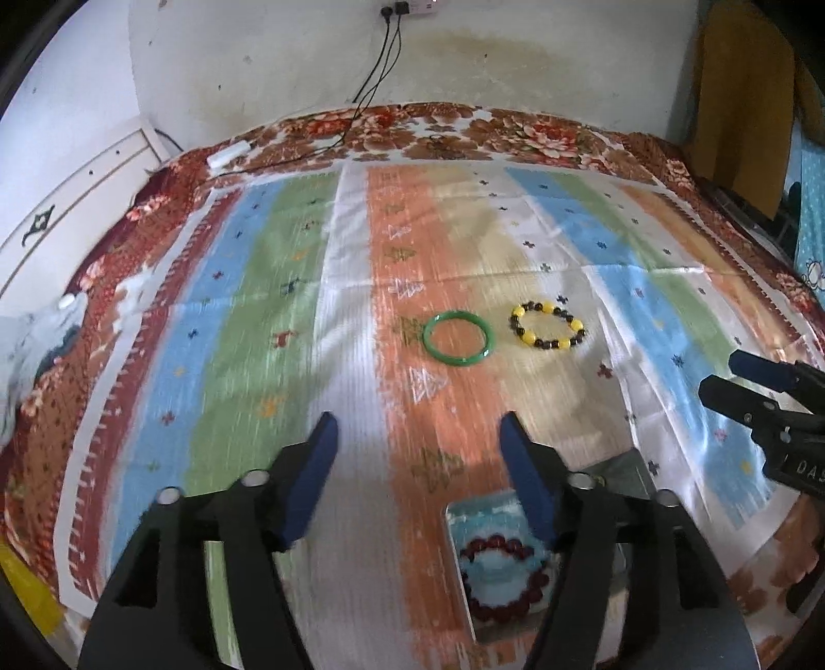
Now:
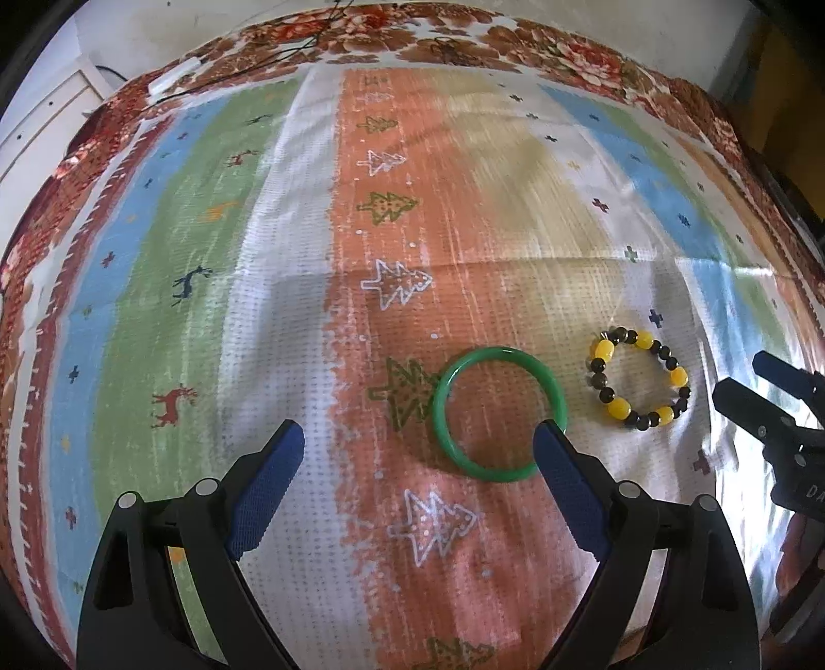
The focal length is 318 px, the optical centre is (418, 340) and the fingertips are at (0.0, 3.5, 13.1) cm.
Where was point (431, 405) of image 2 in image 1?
[423, 335]
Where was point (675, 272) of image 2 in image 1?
[580, 273]
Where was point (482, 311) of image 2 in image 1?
[449, 298]
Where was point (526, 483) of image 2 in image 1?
[473, 367]
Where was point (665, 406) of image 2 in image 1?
[565, 338]
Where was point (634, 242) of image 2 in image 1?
[550, 261]
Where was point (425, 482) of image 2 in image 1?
[420, 364]
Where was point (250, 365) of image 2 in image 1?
[332, 319]
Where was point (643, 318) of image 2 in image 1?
[551, 298]
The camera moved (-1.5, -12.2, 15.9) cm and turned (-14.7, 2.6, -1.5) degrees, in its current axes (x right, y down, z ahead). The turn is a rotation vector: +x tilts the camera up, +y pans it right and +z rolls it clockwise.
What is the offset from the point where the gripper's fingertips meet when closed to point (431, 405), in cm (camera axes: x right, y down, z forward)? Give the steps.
Same point in image 1: (423, 335)
Lens distortion: small
Without the rotation = (423, 335) rotated by (14.7, -2.6, 1.5) degrees = (410, 251)
Parallax in y = 251 - 405 = -154 px
Pixels from centre = 251 - 340 = -89 px
Depth = (focal length * move down - pixels from centre * move ahead) / parallax = (318 * (-12.2) - (-89) * 15.9) / (-154) = (-3879.6 - (-1415.1)) / (-154) = -2464.5 / (-154) = 16.0 cm
Right of the camera = (x - centre x) * depth / focal length = (431 - 418) * 16.0 / 318 = 0.7 cm
Down from the camera = (y - centre y) * depth / focal length = (405 - 340) * 16.0 / 318 = 3.3 cm
Offset = (right, down, depth) - fingertips = (0.7, 3.3, 16.0) - (0.0, 3.5, 13.1) = (0.7, -0.2, 2.9) cm
Between the fingers? no
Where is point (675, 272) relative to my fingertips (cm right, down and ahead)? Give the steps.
Same point in image 1: (580, 273)
Lens distortion: too large to triangulate
Estimated depth ~ 20.8 cm
Right of the camera ~ 22.8 cm
Down from the camera ~ -6.0 cm
Offset = (right, down, depth) - fingertips = (22.8, -6.0, 20.8) - (0.0, 3.5, 13.1) = (22.8, -9.5, 7.7) cm
Between the fingers? no
